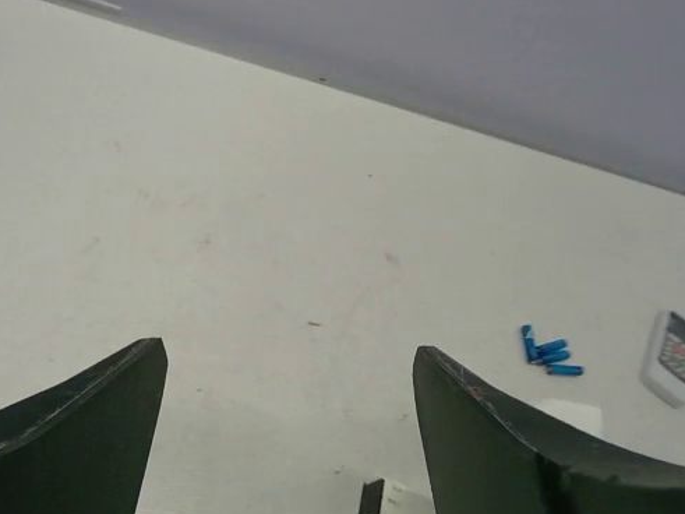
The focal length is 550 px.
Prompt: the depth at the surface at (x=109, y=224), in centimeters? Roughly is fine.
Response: 47 cm

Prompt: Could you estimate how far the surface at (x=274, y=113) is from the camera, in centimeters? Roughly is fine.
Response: 64 cm

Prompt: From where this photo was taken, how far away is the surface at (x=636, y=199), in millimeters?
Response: 857 mm

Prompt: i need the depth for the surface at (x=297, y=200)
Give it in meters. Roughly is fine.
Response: 0.57 m

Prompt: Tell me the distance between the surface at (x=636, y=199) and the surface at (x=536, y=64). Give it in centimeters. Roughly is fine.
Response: 27 cm

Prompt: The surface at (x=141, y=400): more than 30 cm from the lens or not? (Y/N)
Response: N

